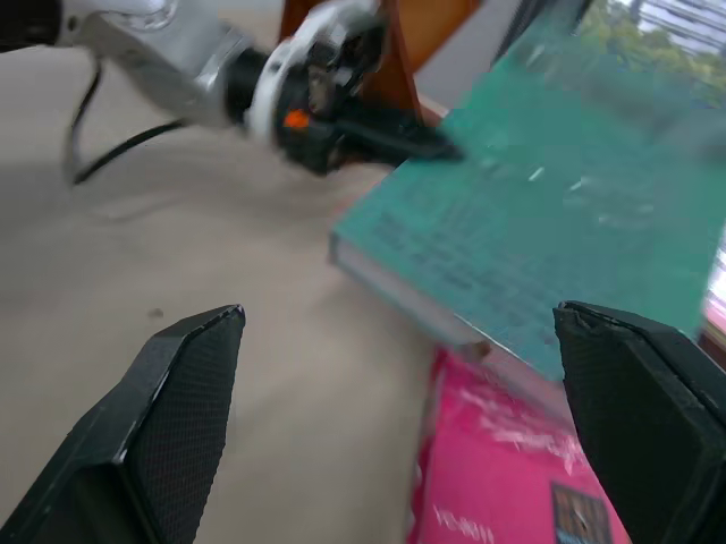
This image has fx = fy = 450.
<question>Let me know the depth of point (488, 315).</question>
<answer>~18.4 centimeters</answer>
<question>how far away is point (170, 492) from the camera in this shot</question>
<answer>~6.5 centimeters</answer>
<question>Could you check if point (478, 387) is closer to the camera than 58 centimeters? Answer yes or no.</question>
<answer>yes</answer>
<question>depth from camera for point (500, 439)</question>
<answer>~24.2 centimeters</answer>
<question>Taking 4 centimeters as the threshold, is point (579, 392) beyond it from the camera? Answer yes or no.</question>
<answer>yes</answer>
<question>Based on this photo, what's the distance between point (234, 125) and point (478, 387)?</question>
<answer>~22.6 centimeters</answer>
